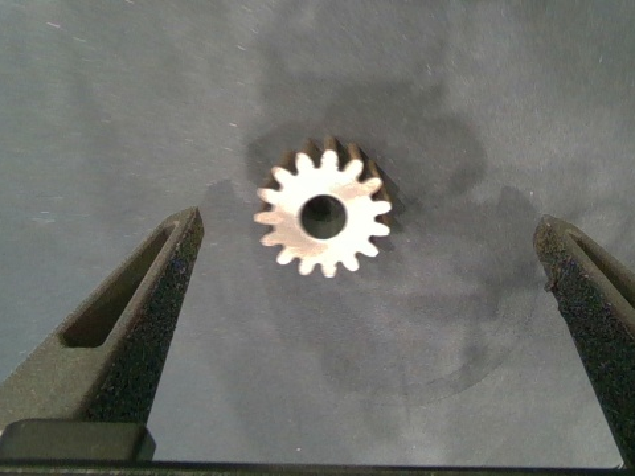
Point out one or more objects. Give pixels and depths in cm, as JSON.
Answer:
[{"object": "flat gear", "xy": [323, 210], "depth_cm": 14.2}]

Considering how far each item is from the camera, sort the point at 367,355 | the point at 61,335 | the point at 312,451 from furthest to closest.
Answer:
the point at 312,451 → the point at 367,355 → the point at 61,335

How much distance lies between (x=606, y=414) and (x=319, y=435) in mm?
142

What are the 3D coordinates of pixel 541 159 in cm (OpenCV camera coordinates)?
(8.0, -2.8, 14.9)

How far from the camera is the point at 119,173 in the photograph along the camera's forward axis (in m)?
0.153

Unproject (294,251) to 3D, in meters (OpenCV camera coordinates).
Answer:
(-0.007, 0.004, 0.139)

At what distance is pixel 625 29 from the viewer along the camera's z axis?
131mm

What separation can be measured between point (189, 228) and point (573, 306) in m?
0.100

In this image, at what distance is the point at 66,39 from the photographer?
0.136 m

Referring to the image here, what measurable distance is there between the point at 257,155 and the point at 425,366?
0.378ft

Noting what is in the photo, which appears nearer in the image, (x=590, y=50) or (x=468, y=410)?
(x=590, y=50)

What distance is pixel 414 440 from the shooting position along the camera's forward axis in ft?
0.671

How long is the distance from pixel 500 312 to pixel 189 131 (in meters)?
0.139

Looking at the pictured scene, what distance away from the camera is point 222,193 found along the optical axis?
15.6cm

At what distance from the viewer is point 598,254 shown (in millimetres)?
99

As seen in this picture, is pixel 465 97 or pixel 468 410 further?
pixel 468 410

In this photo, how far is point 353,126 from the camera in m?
0.145

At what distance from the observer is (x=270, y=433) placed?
204 mm
